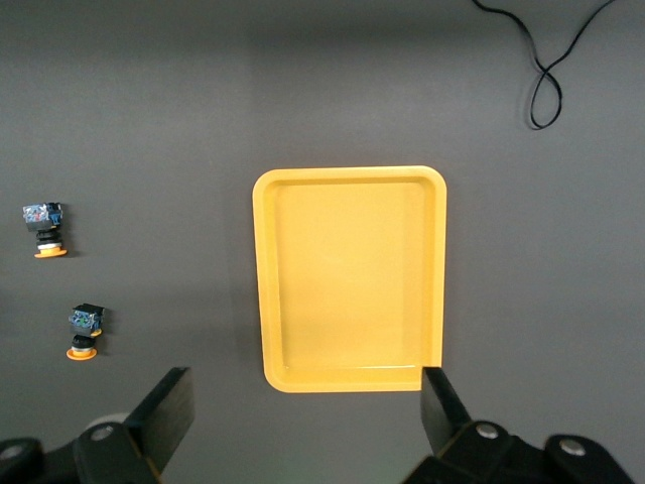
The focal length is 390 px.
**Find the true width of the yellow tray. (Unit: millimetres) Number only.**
264

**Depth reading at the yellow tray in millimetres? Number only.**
580

